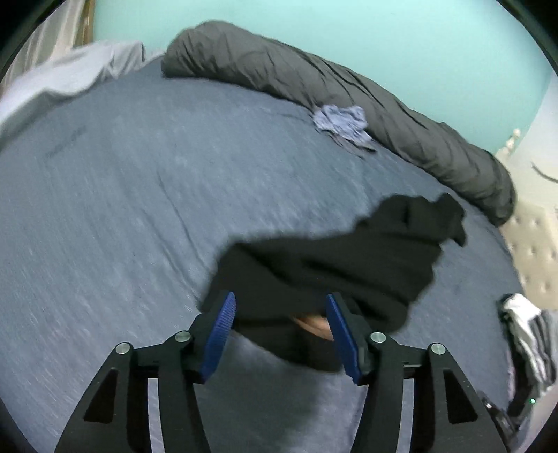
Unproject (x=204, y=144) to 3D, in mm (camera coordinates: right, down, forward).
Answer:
(-140, -173, 359)

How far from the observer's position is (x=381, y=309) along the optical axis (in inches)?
7.17

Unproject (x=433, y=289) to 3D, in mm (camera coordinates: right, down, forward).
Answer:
(296, 102, 328)

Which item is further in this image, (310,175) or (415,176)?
(415,176)

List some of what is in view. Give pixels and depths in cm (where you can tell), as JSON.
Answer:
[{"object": "blue patterned bed cover", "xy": [122, 192], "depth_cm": 24.3}, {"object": "small blue-white cloth", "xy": [344, 125], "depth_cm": 56.9}, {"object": "black-and-white garment", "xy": [527, 324]}, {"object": "rolled dark grey duvet", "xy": [349, 94], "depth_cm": 59.9}, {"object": "long black garment", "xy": [349, 254]}, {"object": "tufted headboard", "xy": [534, 244]}]

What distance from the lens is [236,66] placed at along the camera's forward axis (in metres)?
0.531

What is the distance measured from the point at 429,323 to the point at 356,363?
0.327 meters

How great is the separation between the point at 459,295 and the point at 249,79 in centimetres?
85.7

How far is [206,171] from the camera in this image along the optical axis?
31.7 cm

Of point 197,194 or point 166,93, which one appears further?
point 166,93

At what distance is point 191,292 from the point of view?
203mm

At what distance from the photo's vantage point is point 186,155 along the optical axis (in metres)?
0.328

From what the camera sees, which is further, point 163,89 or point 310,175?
point 163,89

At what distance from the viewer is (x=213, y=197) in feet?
0.951

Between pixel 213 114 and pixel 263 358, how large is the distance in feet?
1.671

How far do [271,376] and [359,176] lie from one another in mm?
451

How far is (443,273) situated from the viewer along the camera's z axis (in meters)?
0.368

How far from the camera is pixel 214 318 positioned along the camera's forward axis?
0.281 ft
